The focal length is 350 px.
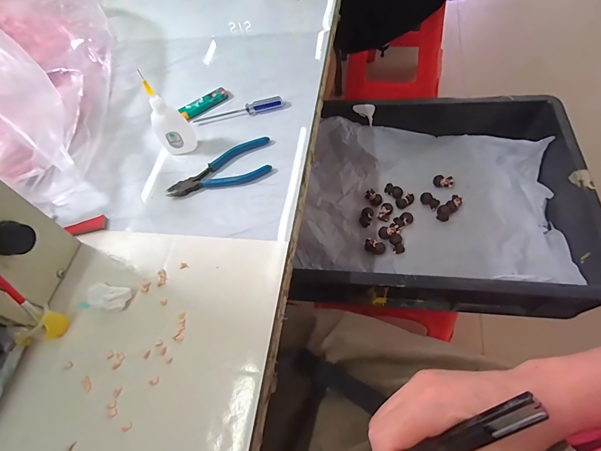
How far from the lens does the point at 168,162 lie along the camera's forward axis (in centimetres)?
47.2

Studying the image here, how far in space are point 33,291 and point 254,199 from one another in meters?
0.243

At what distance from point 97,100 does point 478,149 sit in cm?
70.2

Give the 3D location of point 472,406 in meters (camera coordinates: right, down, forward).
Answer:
(0.105, 0.111, 0.213)

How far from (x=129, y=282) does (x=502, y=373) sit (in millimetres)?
354

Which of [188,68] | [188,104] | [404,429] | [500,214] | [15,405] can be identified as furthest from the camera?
[500,214]

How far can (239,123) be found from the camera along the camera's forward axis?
0.487 m

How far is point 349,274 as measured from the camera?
1.798 feet

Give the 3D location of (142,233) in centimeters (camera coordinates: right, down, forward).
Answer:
(-18.2, 0.9, 40.8)

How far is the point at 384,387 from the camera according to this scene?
39.4 centimetres

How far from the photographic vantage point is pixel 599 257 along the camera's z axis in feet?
1.699

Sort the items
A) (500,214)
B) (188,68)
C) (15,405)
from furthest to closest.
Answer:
(500,214)
(188,68)
(15,405)

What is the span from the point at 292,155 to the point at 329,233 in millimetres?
306

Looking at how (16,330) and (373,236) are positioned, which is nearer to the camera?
(16,330)

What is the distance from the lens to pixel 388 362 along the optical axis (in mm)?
405

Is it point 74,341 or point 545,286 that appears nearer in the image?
point 74,341

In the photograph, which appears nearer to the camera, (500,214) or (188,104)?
(188,104)

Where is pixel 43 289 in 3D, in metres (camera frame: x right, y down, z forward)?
(-0.267, 0.067, 0.371)

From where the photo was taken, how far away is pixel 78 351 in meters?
0.348

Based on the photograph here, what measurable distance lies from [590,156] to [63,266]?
4.335 feet

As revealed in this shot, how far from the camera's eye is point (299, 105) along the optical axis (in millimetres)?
494

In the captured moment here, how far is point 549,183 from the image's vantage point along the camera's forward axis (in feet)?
2.118

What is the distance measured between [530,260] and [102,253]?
26.33 inches
